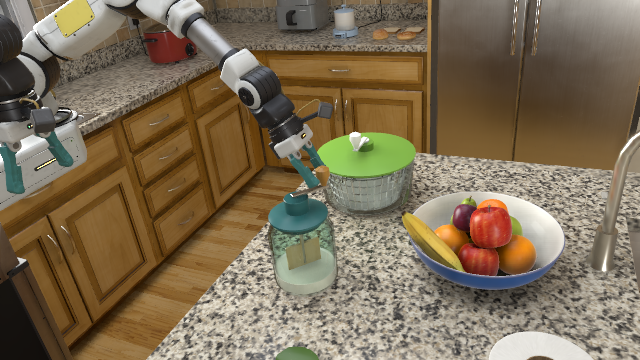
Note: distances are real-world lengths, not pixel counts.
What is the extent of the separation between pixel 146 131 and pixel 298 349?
1.745 m

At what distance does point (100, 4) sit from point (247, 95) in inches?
12.89

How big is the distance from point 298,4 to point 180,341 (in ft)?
8.326

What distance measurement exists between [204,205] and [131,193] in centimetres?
57.4

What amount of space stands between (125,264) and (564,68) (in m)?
2.230

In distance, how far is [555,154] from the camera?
2499mm

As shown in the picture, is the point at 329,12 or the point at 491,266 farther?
the point at 329,12

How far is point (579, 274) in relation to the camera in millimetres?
963

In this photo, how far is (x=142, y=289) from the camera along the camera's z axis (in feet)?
8.173

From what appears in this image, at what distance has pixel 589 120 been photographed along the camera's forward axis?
7.740ft

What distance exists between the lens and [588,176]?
1280 mm

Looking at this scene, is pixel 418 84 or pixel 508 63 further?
pixel 418 84

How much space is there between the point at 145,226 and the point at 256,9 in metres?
1.880

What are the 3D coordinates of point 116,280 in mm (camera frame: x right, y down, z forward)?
(-929, 459, 2260)

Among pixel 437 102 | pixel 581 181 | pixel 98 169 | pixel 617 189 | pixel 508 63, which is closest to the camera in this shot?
pixel 617 189

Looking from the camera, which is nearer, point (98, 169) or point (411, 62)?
point (98, 169)

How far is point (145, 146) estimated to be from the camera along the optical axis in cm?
235.8

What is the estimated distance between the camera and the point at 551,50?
89.78 inches

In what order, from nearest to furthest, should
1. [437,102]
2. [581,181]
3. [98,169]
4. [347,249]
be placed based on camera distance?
[347,249], [581,181], [98,169], [437,102]

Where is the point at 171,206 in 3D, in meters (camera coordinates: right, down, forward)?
(-0.771, 0.138, 2.571)

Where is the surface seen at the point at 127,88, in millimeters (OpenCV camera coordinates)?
(-936, -445, 2407)

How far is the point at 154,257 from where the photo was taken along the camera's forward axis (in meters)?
2.474

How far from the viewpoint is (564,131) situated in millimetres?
2429
